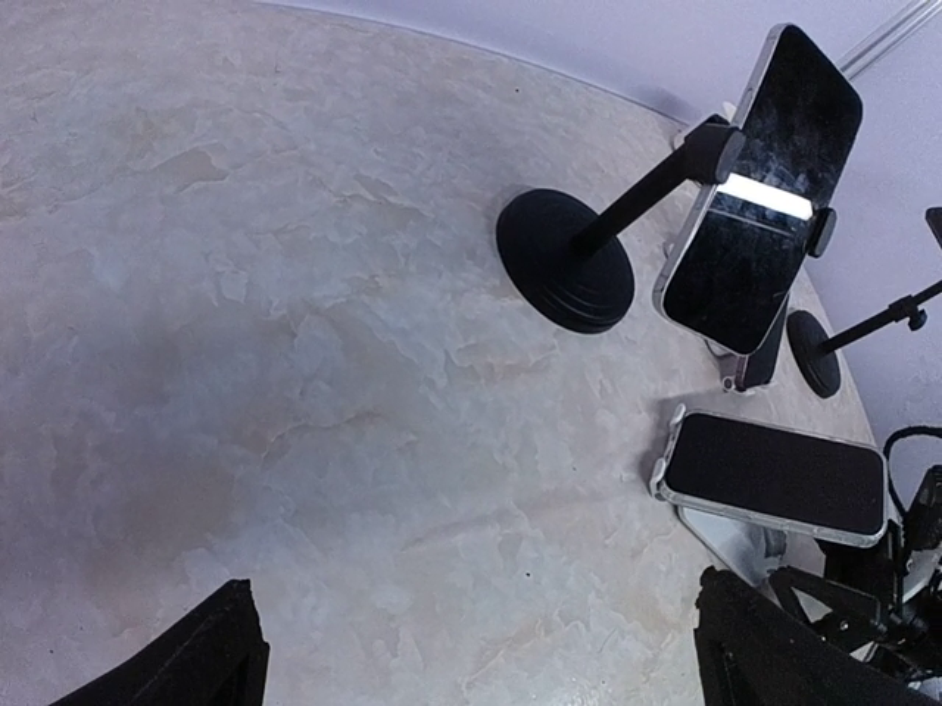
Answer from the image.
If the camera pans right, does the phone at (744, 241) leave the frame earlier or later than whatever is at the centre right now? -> later
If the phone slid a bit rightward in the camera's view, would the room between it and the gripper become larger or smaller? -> larger
